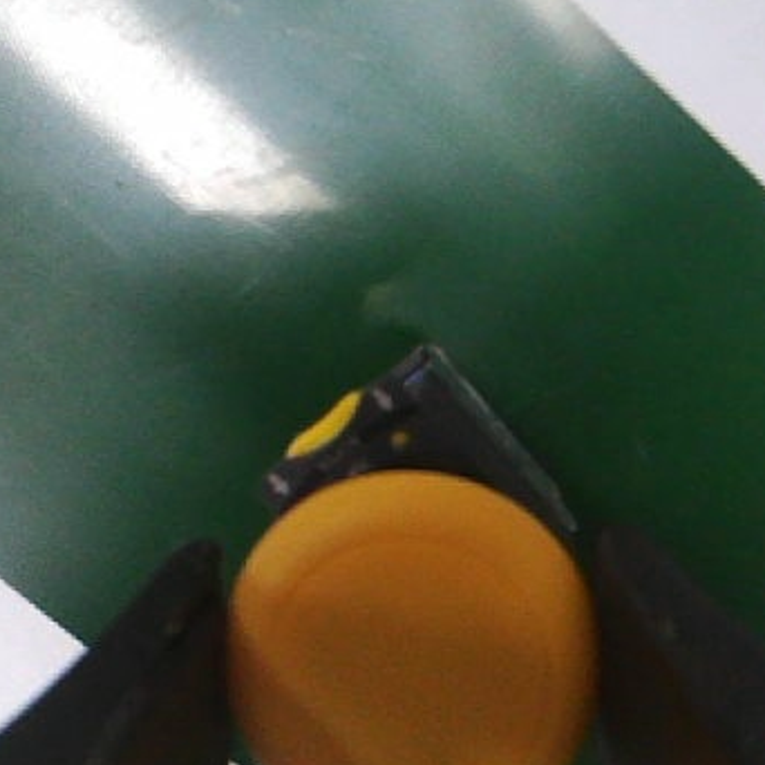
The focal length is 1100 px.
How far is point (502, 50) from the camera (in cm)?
20.3
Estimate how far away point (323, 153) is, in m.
0.203
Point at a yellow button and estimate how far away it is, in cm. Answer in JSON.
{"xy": [412, 616], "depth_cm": 10.0}
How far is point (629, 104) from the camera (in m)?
0.205
